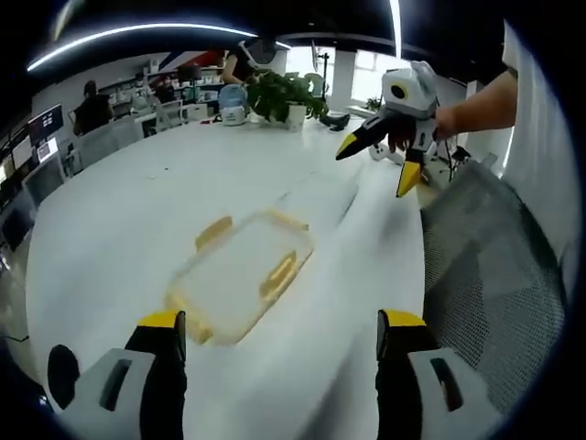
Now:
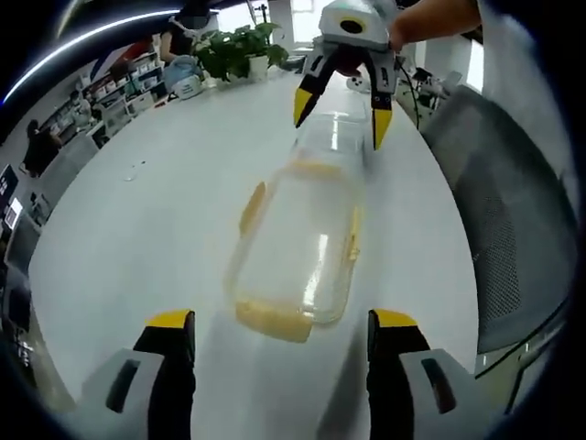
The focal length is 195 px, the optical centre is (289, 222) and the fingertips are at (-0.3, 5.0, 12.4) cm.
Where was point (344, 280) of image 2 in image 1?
[254, 314]
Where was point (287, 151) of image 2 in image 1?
[274, 199]
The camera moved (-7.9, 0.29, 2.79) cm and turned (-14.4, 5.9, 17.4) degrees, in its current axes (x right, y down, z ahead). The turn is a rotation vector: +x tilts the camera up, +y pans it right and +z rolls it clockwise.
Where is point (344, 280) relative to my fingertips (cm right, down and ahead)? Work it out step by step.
Same point in image 1: (254, 314)
Lens distortion: small
Corrected for the turn = (254, 314) rotated by (14.4, -5.9, -17.4) degrees = (257, 270)
Disparity in x = 257 - 344 = -87 px
Pixels from centre = 257 - 289 = -32 px
Depth = (focal length * move right - pixels from centre * move ahead) / disparity = (195 * (-7.9) - (-32) * 2.79) / (-87) = (-1540.5 - (-89.28)) / (-87) = -1451.22 / (-87) = 16.7 cm
Right of the camera: about 5.0 cm
Down from the camera: about 5.4 cm
Offset = (right, down, depth) - fingertips = (5.0, 5.4, 16.7) - (-0.3, 5.0, 12.4) = (5.3, 0.4, 4.3) cm
If I closed now, would that point be between the fingertips? no
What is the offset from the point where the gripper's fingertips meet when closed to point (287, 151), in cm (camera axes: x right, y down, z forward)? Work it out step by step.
Same point in image 1: (274, 199)
Lens distortion: small
Corrected for the turn = (274, 199) rotated by (14.4, -5.9, -17.4) degrees = (238, 156)
Disparity in x = 238 - 287 = -49 px
Pixels from centre = 238 - 289 = -51 px
Depth = (focal length * move right - pixels from centre * move ahead) / disparity = (195 * (-7.9) - (-51) * 2.79) / (-49) = (-1540.5 - (-142.29)) / (-49) = -1398.21 / (-49) = 28.5 cm
Right of the camera: about -0.3 cm
Down from the camera: about -10.8 cm
Offset = (right, down, depth) - fingertips = (-0.3, -10.8, 28.5) - (-0.3, 5.0, 12.4) = (0.0, -15.8, 16.1) cm
If I closed now, would that point be between the fingertips? no
